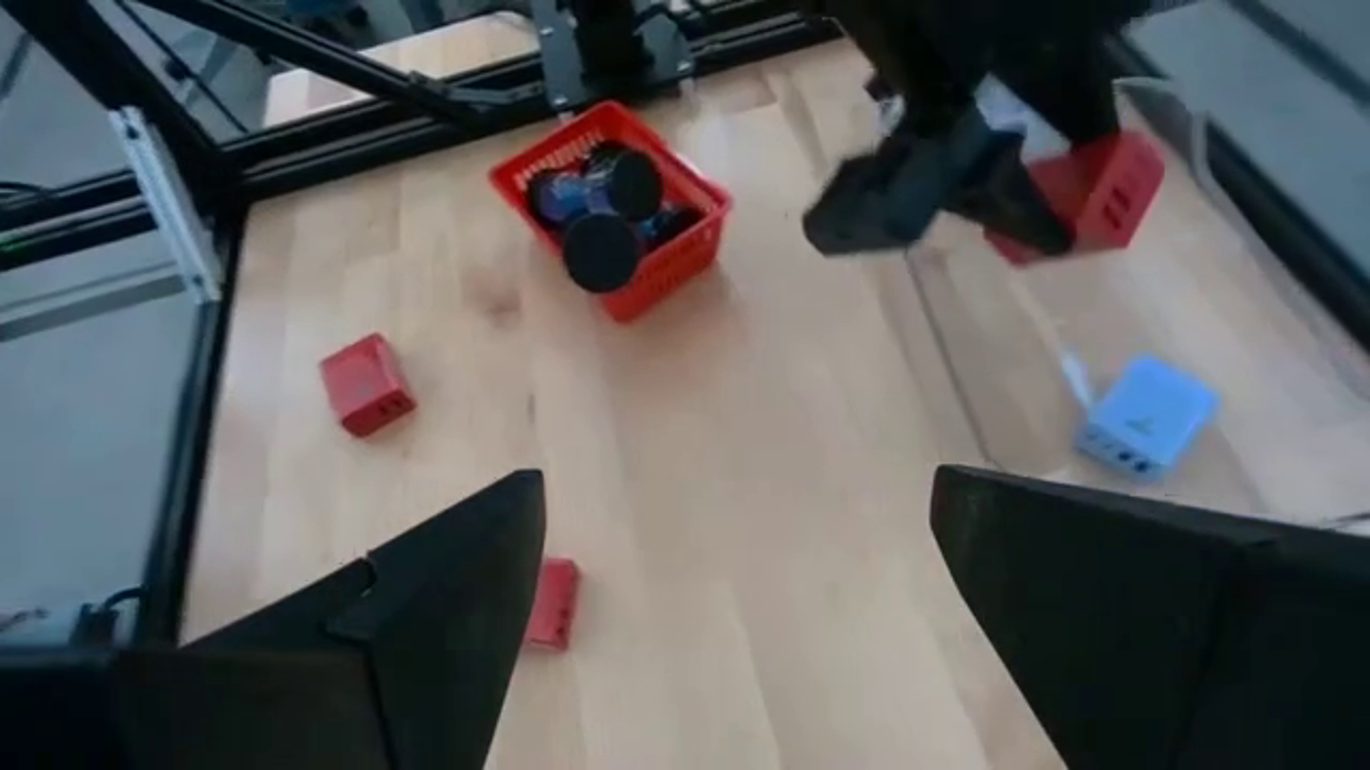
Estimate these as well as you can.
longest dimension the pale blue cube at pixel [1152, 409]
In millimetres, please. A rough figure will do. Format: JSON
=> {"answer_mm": 64}
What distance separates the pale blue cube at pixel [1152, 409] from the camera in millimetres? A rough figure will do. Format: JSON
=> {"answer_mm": 366}
